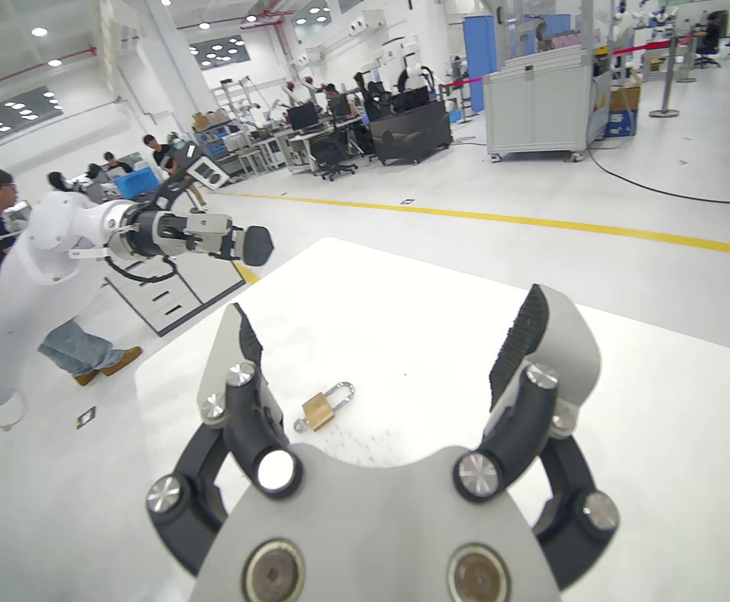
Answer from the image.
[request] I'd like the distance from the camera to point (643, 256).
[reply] Approx. 4.7 ft
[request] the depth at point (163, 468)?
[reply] Approx. 1.3 ft
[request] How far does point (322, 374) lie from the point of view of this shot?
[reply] Approx. 1.4 ft
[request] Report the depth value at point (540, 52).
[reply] Approx. 7.5 ft
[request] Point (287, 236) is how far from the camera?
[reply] Approx. 10.7 ft
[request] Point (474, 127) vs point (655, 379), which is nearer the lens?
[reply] Point (655, 379)
